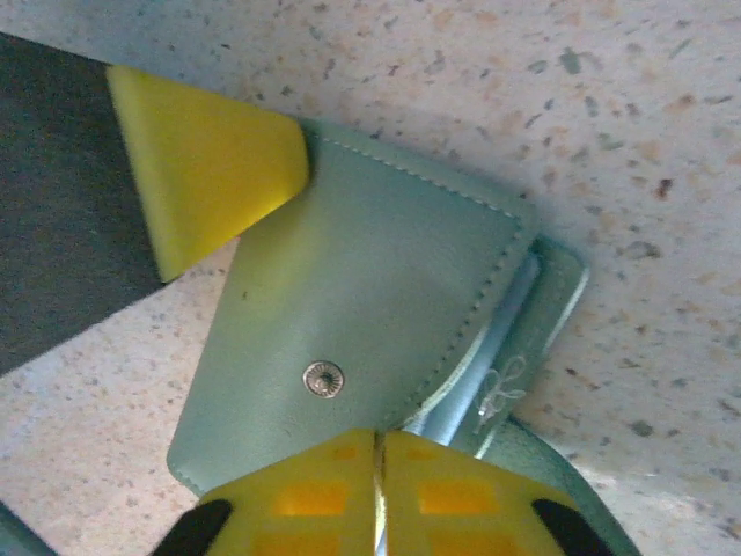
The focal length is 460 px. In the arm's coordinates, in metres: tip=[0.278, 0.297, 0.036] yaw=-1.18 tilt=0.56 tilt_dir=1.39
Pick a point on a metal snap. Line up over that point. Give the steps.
Metal snap: at (322, 377)
Where the gripper would land: (424, 404)
Offset right in the image ≈ -0.015 m
Offset up in the image ≈ 0.013 m
Image right, in the arm's axes = (cos(yaw), sin(yaw)) = (cos(-1.18), sin(-1.18)) = (0.381, -0.925)
Image up, in the arm's axes = (-sin(yaw), cos(yaw)) = (0.925, 0.381)
Move = offset right × image right + offset up × image up = -0.015 × (0.381, -0.925) + 0.013 × (0.925, 0.381) = (0.006, 0.019) m
Target = tip + move = (0.278, 0.297) + (0.006, 0.019) = (0.284, 0.316) m
Distance to move = √(0.006² + 0.019²) = 0.01992 m
Lined up before moving (within 0.02 m)? 0.01992 < 0.02, so yes
